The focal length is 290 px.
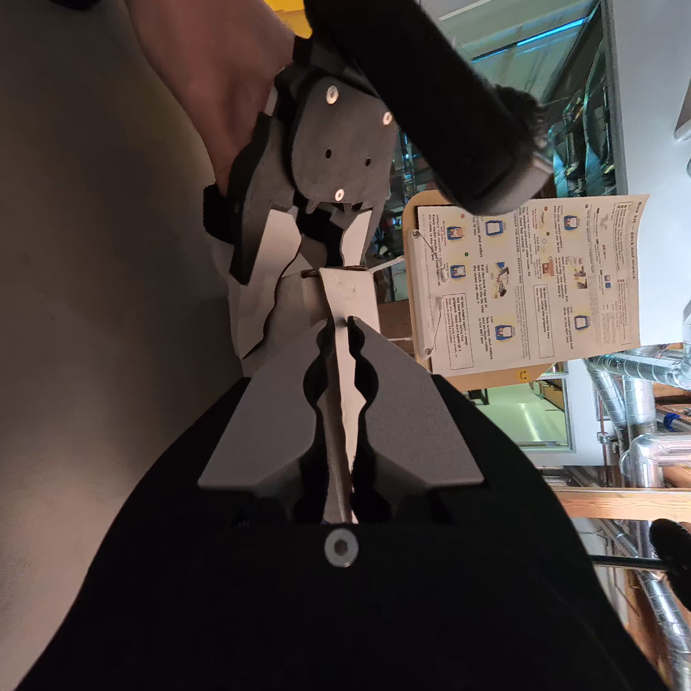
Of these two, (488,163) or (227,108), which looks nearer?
(488,163)

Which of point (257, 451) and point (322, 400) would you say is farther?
point (322, 400)

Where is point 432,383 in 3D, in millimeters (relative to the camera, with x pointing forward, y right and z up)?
(92, 28, -12)

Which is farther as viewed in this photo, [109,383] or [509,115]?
[109,383]

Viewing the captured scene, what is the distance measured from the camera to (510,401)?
15.942 ft

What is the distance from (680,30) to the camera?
2065 mm

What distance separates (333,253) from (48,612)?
211 mm

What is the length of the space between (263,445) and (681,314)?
3.32 metres

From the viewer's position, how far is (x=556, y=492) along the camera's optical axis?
101.64 inches

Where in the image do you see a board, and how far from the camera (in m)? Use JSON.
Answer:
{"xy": [523, 284], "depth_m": 0.496}

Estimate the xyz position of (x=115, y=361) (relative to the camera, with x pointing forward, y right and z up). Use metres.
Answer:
(0.142, -0.112, -0.008)

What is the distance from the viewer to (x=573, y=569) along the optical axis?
0.05 meters

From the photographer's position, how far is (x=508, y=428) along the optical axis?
13.712 ft

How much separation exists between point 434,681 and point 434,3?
12.202 feet

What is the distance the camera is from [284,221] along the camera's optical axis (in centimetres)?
14.1

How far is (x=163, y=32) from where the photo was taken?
122 millimetres

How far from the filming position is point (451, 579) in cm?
4.6

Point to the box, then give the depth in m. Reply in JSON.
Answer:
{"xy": [347, 291], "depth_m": 0.159}

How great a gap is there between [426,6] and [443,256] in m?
3.28
